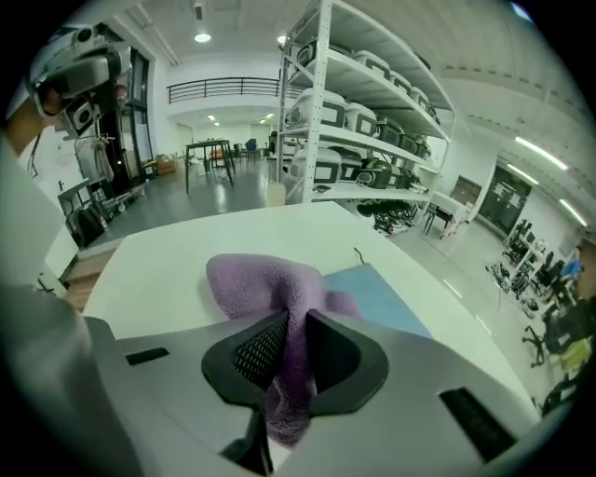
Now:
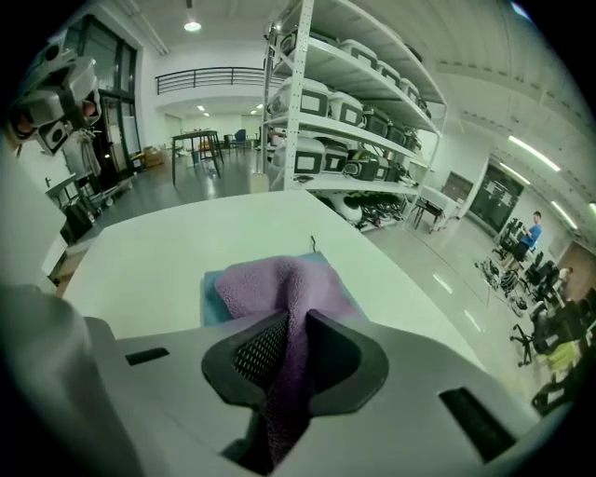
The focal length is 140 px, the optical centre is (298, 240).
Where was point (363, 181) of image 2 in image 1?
[377, 189]
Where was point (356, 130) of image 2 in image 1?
[370, 140]
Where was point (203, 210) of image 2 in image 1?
[241, 221]
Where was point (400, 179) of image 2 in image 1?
[411, 186]
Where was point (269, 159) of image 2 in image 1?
[285, 169]
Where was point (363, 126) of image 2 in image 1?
[377, 135]
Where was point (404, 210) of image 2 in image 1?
[415, 216]
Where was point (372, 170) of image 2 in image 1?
[385, 178]
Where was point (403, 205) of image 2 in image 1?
[414, 211]
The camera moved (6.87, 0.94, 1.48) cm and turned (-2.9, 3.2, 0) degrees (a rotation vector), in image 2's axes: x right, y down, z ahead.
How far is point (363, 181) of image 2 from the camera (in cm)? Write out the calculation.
Same point in image 1: (377, 189)
Lens distortion: too large to triangulate
Depth by eye ≈ 113.6 cm
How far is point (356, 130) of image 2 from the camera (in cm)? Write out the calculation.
Same point in image 1: (370, 140)
Lens distortion: too large to triangulate
Depth by eye ≈ 71.0 cm
